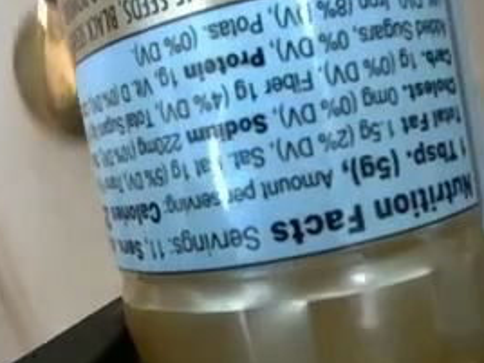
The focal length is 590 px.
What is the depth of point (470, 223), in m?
0.077
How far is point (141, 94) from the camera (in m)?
0.074
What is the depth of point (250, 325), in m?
0.072
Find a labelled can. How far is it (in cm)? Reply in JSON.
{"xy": [255, 6], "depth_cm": 6.8}
